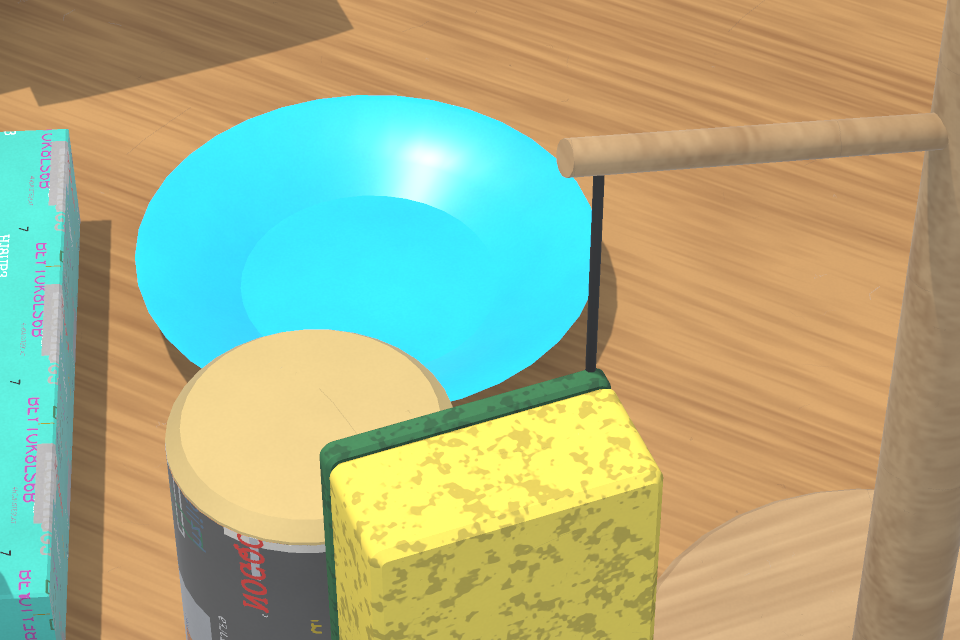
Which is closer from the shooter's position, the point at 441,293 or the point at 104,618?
the point at 104,618

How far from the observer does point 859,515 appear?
2.728 feet

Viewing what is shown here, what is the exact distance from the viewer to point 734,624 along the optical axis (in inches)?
31.60

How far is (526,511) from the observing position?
623 mm

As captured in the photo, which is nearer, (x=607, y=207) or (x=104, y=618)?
(x=104, y=618)

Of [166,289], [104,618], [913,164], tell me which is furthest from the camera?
[913,164]

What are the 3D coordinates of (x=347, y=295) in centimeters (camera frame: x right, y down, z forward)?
(-4.2, -0.8, 91.0)

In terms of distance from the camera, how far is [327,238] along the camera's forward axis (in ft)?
3.047

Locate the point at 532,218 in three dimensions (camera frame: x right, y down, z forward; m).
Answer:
(0.017, -0.033, 0.923)

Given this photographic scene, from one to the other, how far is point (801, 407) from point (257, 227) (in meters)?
0.186

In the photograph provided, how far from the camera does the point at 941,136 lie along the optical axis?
2.095 ft

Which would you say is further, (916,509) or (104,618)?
(104,618)

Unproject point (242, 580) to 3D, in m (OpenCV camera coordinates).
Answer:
(-0.059, 0.065, 0.718)

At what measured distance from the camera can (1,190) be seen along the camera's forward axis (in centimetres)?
89.0

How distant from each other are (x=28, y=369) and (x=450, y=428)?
0.231 meters

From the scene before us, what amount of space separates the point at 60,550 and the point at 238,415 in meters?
0.112

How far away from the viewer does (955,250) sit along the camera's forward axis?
659 millimetres

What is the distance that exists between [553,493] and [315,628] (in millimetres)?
122

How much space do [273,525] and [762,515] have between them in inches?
7.26

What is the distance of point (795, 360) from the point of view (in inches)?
35.27

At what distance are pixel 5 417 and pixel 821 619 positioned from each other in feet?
0.783

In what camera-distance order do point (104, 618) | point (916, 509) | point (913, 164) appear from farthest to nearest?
1. point (913, 164)
2. point (104, 618)
3. point (916, 509)

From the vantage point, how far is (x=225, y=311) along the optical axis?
0.899 m
